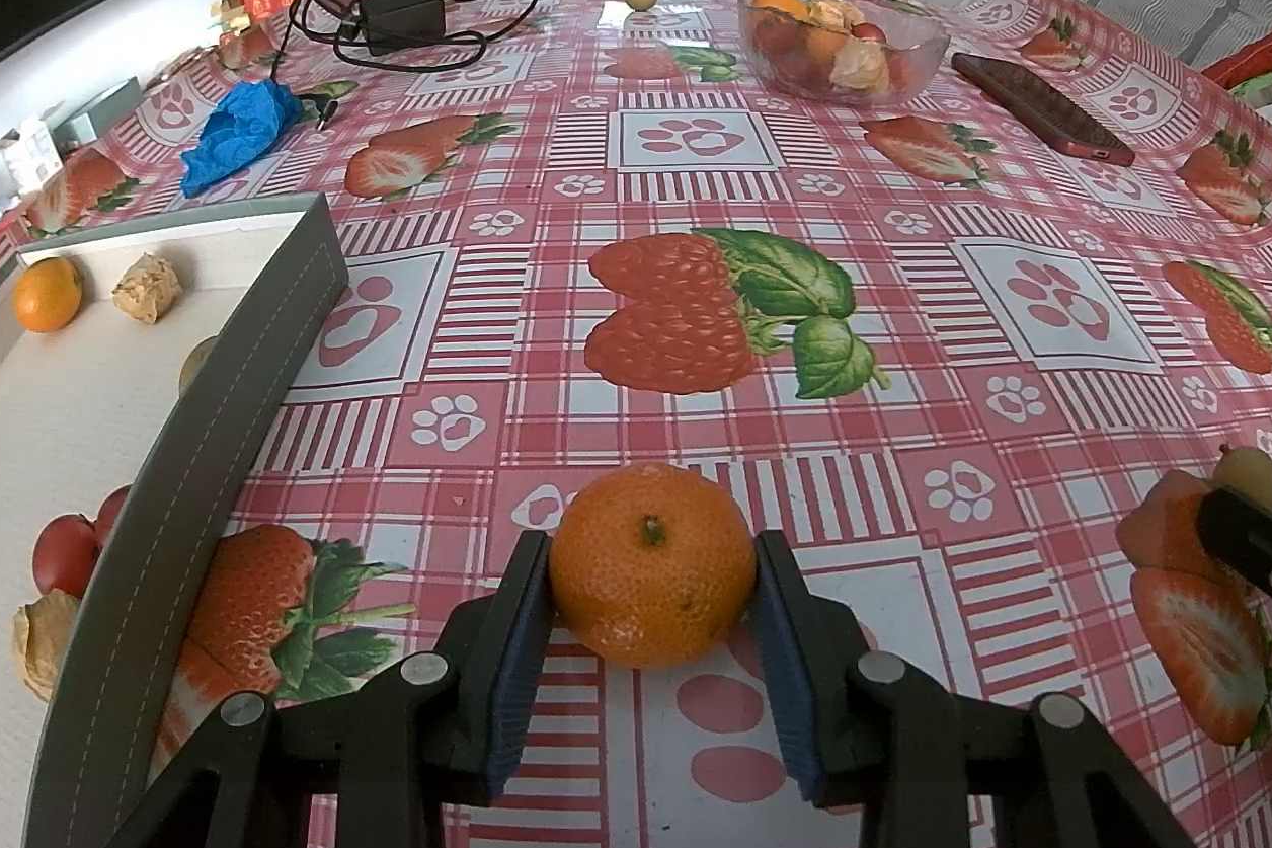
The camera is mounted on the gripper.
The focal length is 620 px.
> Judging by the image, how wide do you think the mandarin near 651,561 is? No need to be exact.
3 centimeters
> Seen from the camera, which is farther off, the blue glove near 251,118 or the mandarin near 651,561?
the blue glove
